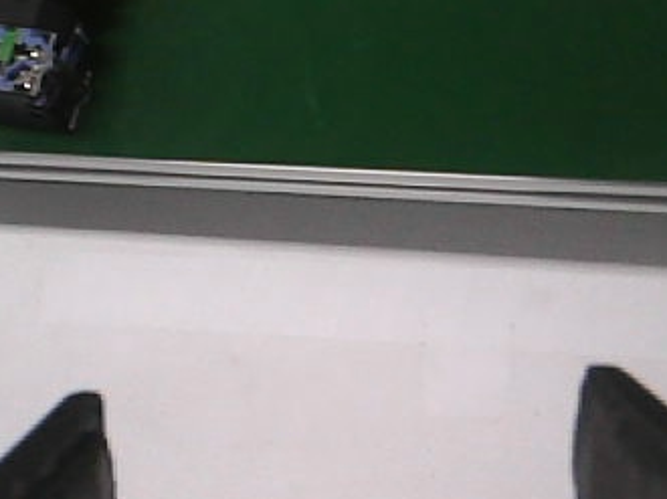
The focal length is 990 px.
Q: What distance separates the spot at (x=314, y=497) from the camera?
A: 34.6 centimeters
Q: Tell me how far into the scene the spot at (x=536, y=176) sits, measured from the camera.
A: 29.8 centimeters
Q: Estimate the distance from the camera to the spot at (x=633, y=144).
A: 29.5 centimeters
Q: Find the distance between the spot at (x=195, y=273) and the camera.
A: 38.5 centimeters
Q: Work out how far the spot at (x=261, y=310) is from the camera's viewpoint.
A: 37.5 centimeters
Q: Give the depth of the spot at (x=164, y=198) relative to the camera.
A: 39.9 centimeters
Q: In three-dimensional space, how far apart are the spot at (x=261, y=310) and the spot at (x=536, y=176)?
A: 12.5 centimeters
